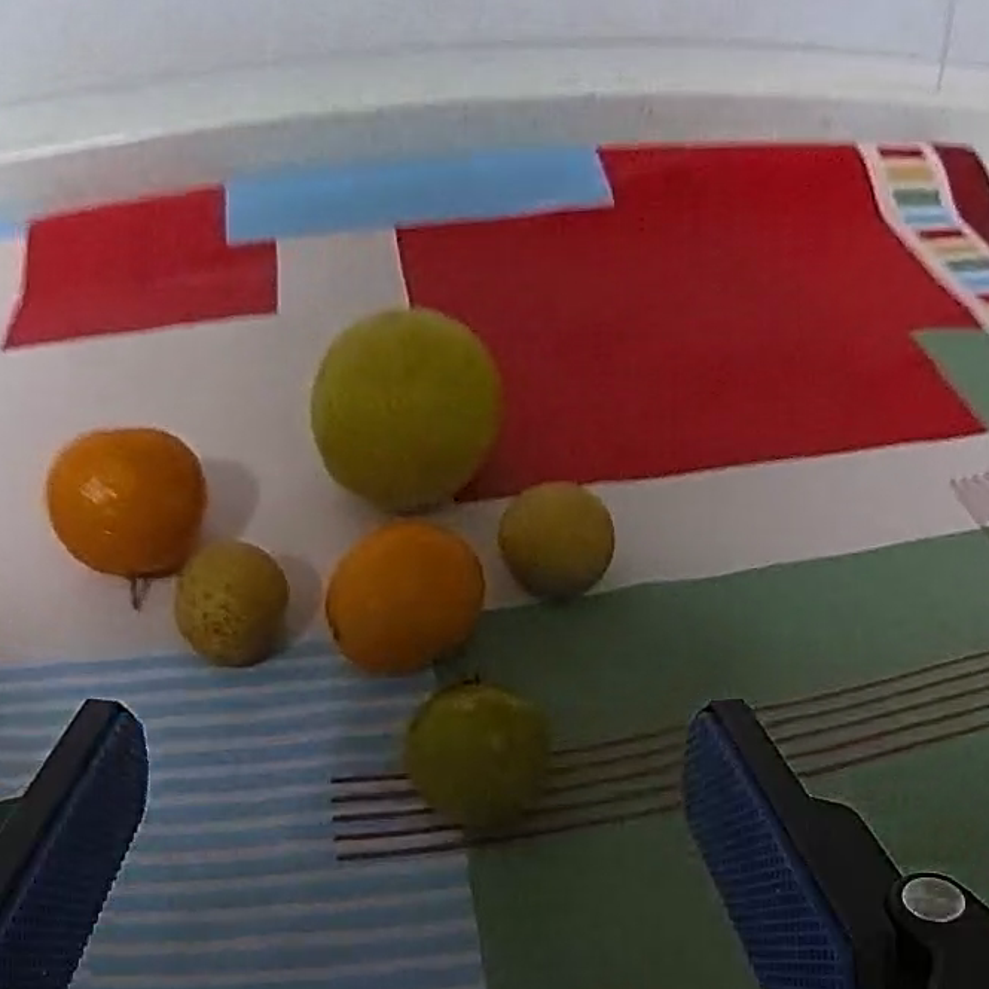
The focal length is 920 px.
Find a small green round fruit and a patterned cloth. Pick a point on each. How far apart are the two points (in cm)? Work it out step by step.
Small green round fruit: pixel (479, 748), depth ≈ 16.2 cm
Patterned cloth: pixel (699, 362), depth ≈ 28.3 cm
Offset in the image plane ≈ 11.6 cm
Depth offset = 28.3 - 16.2 = 12.1 cm
Distance = √(offset in the image plane² + depth offset²) = √(11.6² + 12.1²) = 16.8 cm
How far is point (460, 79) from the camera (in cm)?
36.3
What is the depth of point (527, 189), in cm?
35.8
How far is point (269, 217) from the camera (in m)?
0.35
